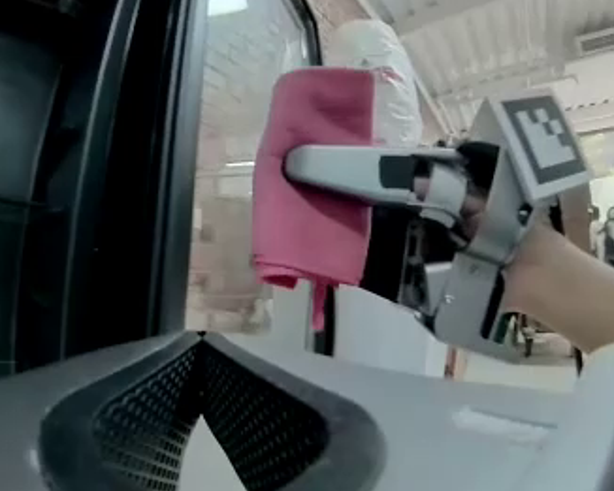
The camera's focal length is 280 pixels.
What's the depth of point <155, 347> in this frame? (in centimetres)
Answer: Roughly 8.9 centimetres.
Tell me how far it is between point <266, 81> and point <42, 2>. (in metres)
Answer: Around 0.452 metres.
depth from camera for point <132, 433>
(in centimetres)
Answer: Roughly 6.6 centimetres from the viewpoint.
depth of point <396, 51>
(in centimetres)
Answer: The depth is 77.4 centimetres.
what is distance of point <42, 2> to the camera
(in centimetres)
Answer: Point <42, 2> sits about 23.0 centimetres away.
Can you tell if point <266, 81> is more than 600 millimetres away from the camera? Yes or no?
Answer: no
